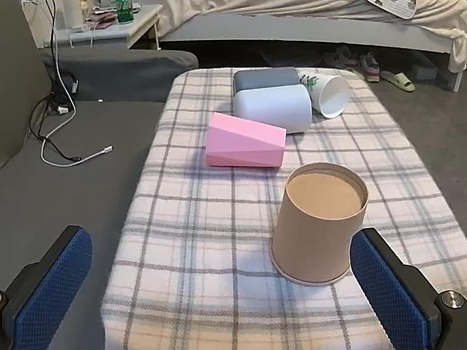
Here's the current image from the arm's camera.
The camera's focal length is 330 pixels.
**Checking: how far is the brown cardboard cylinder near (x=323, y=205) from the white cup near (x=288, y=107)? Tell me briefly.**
Around 21.8 cm.

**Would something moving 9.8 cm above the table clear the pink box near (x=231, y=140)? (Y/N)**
Y.

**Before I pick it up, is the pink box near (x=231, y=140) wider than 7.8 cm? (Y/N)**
N.

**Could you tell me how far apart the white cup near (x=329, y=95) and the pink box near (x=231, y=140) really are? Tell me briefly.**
I get 21.5 cm.

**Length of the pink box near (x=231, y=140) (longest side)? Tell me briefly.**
Probably 9.6 cm.

